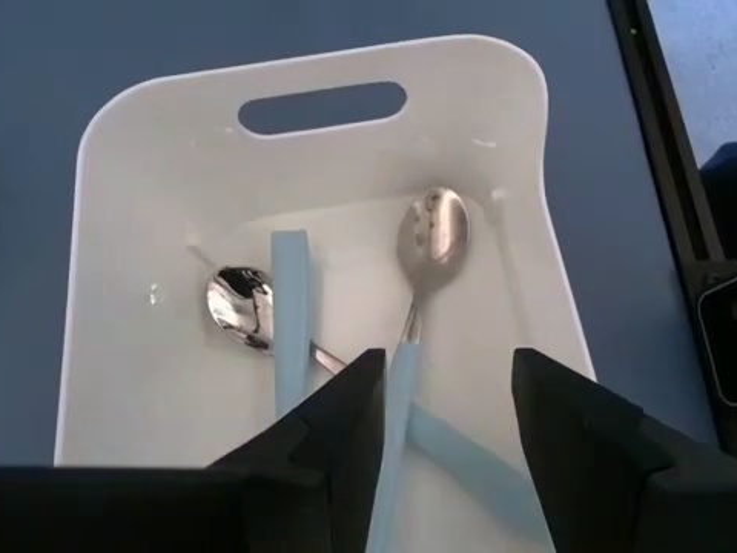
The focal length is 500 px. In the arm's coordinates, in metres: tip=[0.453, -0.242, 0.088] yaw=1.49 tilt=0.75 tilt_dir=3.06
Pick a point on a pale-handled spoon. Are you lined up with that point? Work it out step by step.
Pale-handled spoon: pixel (238, 289)
Where the gripper would land if lowered vertically: (431, 419)
Gap right in the image ≈ -0.077 m
Gap up in the image ≈ 0.051 m
Image right, in the arm's axes = (cos(yaw), sin(yaw)) = (cos(1.49), sin(1.49)) = (0.081, 0.997)
Image up, in the arm's axes = (-sin(yaw), cos(yaw)) = (-0.997, 0.081)
Move = gap right × image right + gap up × image up = -0.077 × (0.081, 0.997) + 0.051 × (-0.997, 0.081) = (-0.057, -0.073) m
Goal = tip + move = (0.453, -0.242) + (-0.057, -0.073) = (0.396, -0.315) m
Distance to move = √((-0.057)² + (-0.073)²) = 0.093 m
Lined up (within 0.02 m)? 0.093 ≥ 0.02, so no
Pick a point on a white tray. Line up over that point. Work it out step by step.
White tray: pixel (191, 185)
Where the gripper would land if lowered vertically: (431, 419)
Gap right in the image ≈ -0.088 m
Gap up in the image ≈ 0.079 m
Image right, in the arm's axes = (cos(yaw), sin(yaw)) = (cos(1.49), sin(1.49)) = (0.081, 0.997)
Image up, in the arm's axes = (-sin(yaw), cos(yaw)) = (-0.997, 0.081)
Move = gap right × image right + gap up × image up = -0.088 × (0.081, 0.997) + 0.079 × (-0.997, 0.081) = (-0.086, -0.081) m
Goal = tip + move = (0.453, -0.242) + (-0.086, -0.081) = (0.367, -0.323) m
Distance to move = √((-0.086)² + (-0.081)²) = 0.118 m
Already lined up (within 0.02 m)? 0.118 ≥ 0.02, so no
